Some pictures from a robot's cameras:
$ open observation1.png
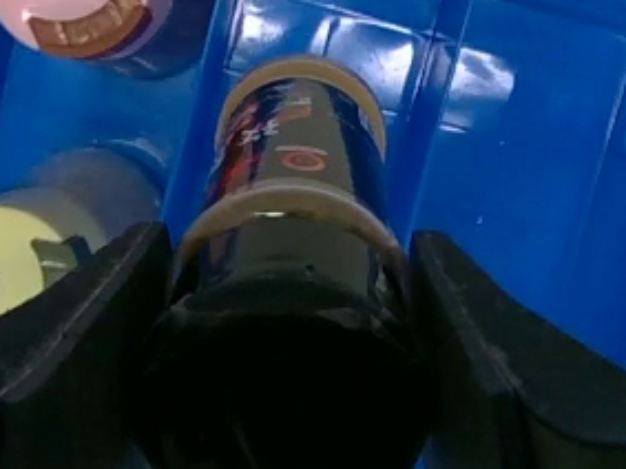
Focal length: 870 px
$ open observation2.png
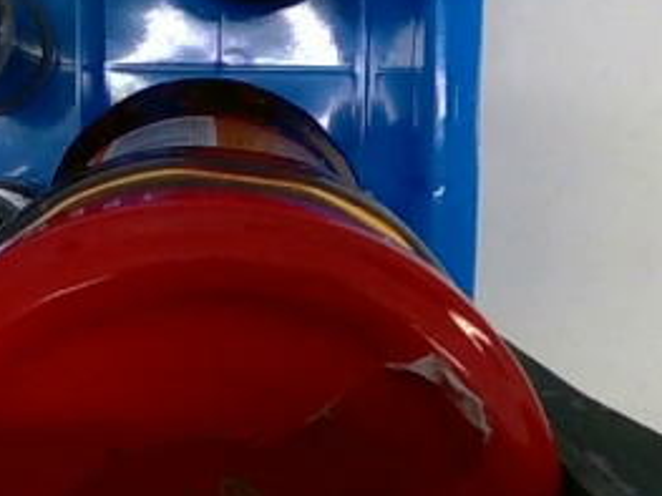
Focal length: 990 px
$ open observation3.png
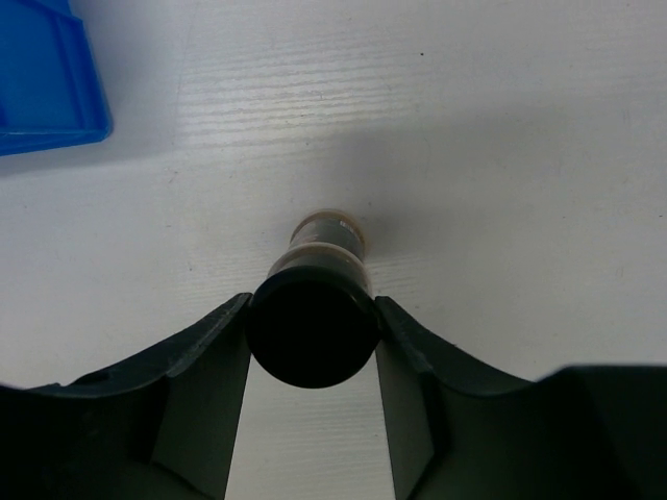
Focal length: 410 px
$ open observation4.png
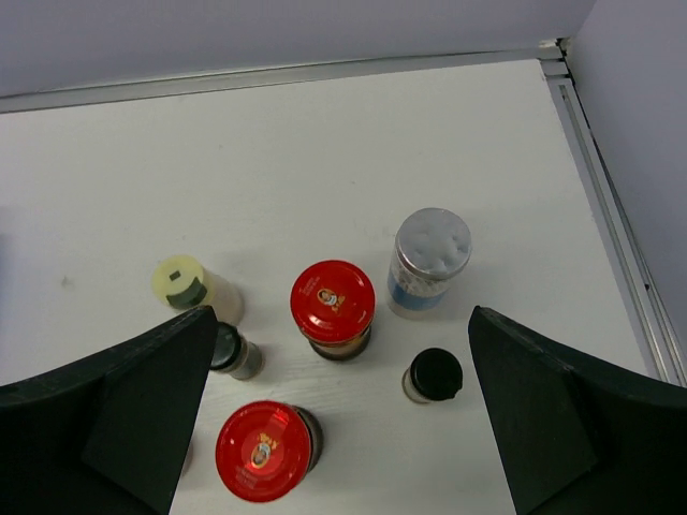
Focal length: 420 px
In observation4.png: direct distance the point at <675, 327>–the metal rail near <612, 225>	13.2 centimeters
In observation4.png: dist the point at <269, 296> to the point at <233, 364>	12.6 centimeters
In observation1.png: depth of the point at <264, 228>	11.9 centimeters
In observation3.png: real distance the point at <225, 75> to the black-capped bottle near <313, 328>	14.1 centimeters
